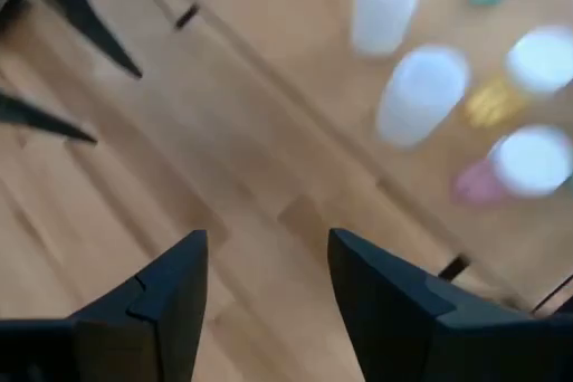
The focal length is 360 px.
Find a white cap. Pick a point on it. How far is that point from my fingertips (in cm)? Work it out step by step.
Where the fingertips would meet: at (275, 244), depth ~ 10.9 cm
White cap: at (534, 154), depth ~ 14.8 cm
Ahead = object depth - fingertip depth = 14.8 - 10.9 = 3.9 cm
Right of the fingertips ~ 11.1 cm
Down from the fingertips ~ -3.0 cm
Straight-line distance = sqrt(ahead**2 + right**2 + down**2) = sqrt(3.9**2 + 11.1**2 + (-3.0)**2) = 12.1 cm
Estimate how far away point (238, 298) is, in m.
0.37
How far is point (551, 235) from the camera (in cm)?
19.5
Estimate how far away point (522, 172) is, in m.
0.15
